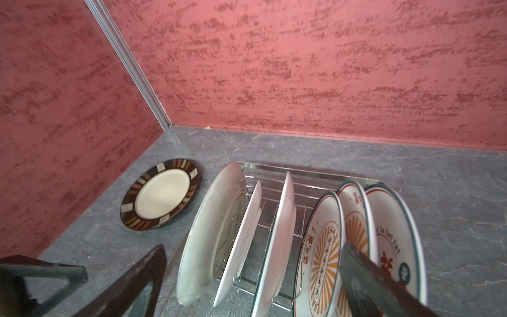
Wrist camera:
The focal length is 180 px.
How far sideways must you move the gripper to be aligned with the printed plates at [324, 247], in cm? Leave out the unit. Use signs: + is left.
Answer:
-10.7
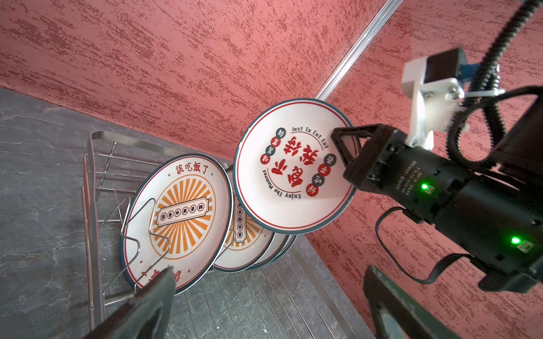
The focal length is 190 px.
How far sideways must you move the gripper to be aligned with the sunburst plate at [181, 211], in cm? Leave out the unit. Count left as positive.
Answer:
+12.2
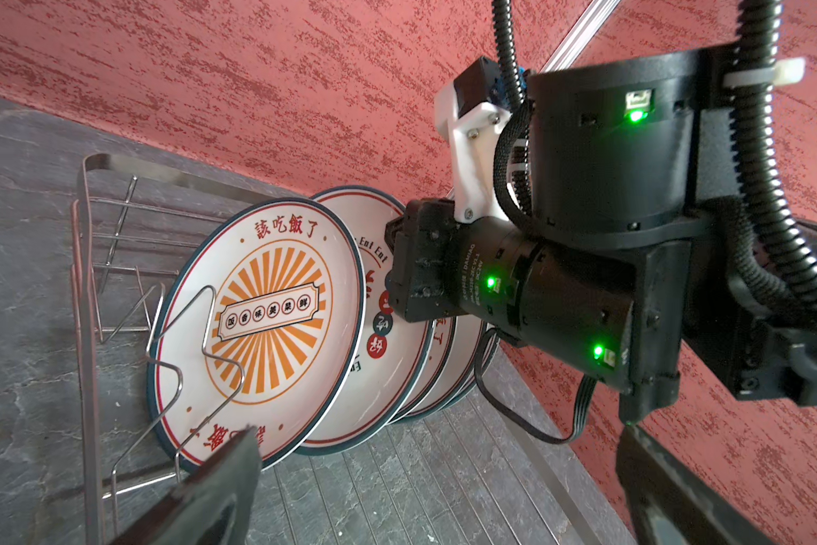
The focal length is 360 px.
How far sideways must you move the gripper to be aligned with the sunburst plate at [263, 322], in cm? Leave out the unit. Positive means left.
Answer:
+12.4
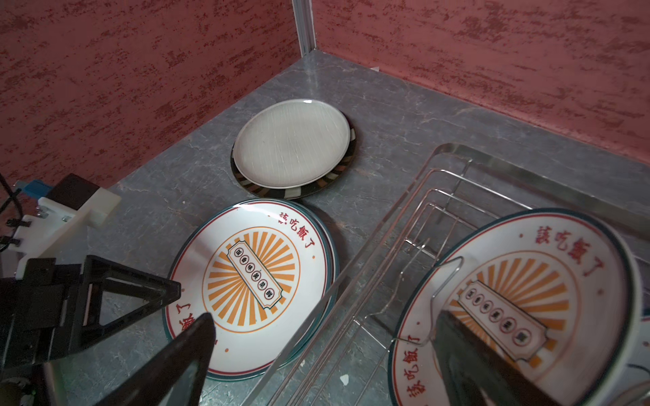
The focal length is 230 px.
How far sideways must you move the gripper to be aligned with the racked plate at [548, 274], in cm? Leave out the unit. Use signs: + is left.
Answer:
-14.9
